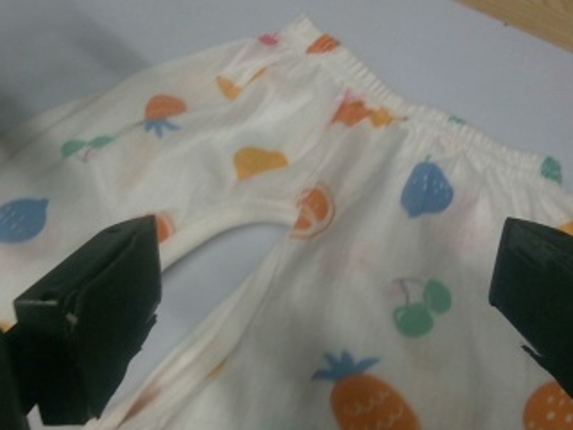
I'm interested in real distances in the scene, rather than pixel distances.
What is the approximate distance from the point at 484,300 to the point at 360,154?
0.086 meters

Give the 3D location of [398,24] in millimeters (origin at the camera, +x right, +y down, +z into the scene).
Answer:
(76, -129, 261)

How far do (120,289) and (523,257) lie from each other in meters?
0.080

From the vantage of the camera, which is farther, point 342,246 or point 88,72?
point 88,72

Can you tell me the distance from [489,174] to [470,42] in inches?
4.29

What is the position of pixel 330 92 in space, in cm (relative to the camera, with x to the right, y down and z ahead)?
(2.5, -6.9, 21.9)

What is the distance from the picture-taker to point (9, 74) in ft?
0.841

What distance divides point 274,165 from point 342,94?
2.28 inches

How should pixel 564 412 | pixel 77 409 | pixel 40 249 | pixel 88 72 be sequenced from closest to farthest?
pixel 77 409 < pixel 564 412 < pixel 40 249 < pixel 88 72

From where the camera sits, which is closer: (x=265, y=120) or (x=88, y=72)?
(x=265, y=120)

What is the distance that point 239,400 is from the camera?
0.146m

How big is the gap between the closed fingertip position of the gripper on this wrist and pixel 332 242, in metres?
0.063

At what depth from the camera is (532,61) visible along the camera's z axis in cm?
23.5

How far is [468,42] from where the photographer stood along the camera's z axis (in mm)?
248

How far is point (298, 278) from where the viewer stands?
0.164 metres

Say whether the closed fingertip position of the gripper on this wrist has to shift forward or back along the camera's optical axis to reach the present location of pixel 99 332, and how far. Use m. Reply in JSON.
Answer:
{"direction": "back", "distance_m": 0.048}

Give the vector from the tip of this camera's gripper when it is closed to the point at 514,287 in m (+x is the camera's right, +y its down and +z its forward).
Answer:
(0.040, 0.009, -0.029)

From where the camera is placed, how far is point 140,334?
0.078 m

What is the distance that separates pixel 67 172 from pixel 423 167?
0.610ft

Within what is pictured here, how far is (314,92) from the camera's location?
0.224 metres

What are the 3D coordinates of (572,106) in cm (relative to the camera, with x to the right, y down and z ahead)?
(15.8, -6.0, 21.4)

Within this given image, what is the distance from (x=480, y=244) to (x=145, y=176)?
167mm

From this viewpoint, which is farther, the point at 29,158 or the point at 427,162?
the point at 29,158

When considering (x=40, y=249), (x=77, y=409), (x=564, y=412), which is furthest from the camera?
(x=40, y=249)

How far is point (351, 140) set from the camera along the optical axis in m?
0.199

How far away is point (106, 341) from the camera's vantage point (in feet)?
0.219

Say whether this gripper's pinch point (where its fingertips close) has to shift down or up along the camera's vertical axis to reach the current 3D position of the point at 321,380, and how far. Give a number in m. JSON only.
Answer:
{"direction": "down", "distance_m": 0.056}
